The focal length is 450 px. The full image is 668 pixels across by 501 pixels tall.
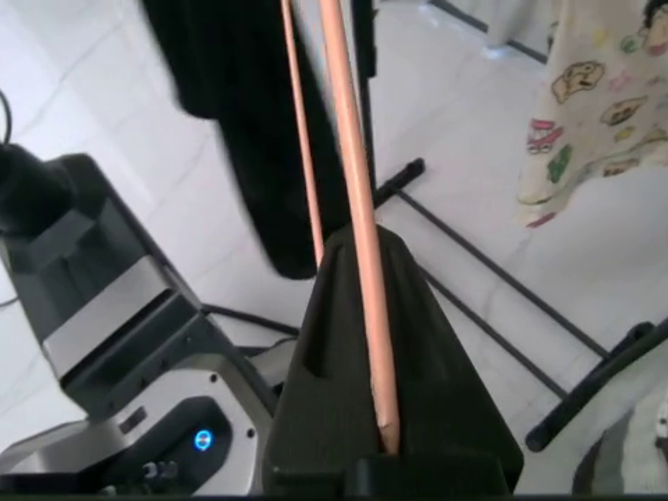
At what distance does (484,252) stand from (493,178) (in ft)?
0.831

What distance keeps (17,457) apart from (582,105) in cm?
64.4

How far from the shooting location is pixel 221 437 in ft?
1.321

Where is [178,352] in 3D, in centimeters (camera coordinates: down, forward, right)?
(10.1, 43.7, -15.4)

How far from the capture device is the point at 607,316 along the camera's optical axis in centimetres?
109.8

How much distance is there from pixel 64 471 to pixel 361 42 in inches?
32.89

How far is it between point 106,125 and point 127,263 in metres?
1.436

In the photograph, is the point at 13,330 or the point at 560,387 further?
the point at 13,330

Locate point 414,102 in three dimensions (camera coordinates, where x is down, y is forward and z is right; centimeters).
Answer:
(-50.3, 152.8, 26.9)

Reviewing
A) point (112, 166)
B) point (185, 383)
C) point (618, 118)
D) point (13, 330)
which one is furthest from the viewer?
point (112, 166)

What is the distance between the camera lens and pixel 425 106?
151.5 cm

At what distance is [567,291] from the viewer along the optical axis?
1.143 metres

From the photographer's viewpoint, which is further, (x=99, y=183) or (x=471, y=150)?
(x=471, y=150)

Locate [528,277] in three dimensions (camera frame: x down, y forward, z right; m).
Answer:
(0.071, 1.177, 0.503)

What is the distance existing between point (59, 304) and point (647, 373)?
116.5cm

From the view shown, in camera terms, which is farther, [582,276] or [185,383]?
[582,276]

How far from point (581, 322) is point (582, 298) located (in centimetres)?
6.5

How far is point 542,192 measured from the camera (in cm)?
56.9

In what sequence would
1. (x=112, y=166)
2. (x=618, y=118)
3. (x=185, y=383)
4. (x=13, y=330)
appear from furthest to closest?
1. (x=112, y=166)
2. (x=13, y=330)
3. (x=618, y=118)
4. (x=185, y=383)

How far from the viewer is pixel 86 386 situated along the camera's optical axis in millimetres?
422

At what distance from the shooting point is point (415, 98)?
1.538 metres

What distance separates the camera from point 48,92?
1812mm

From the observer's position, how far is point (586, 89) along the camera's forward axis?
0.475 metres
